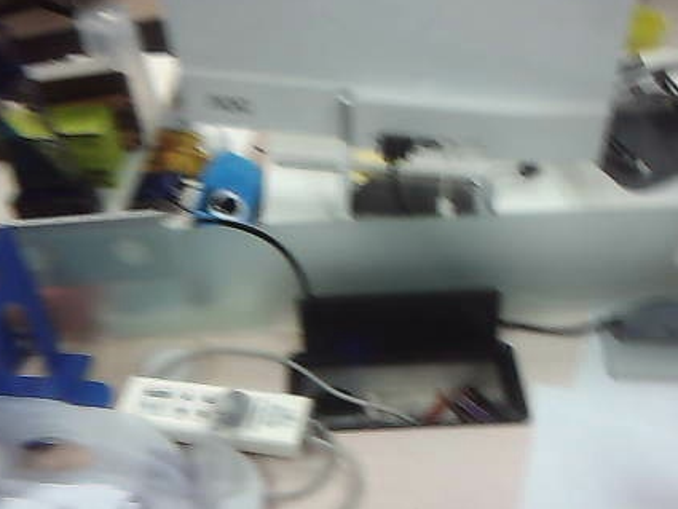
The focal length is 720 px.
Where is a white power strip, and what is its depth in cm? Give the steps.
Pixel: (260, 423)
Edge pixels: (117, 404), (305, 428)
Span in pixels = sqrt((305 - 117)^2 + (428 - 404)^2) = 190 px
Actual span ≈ 20.2 cm
Depth = focal length * actual span / span in pixels = 720 * 20.2 / 190 = 76.5 cm
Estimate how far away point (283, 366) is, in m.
0.833
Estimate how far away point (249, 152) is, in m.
1.095
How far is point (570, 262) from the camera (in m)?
0.818
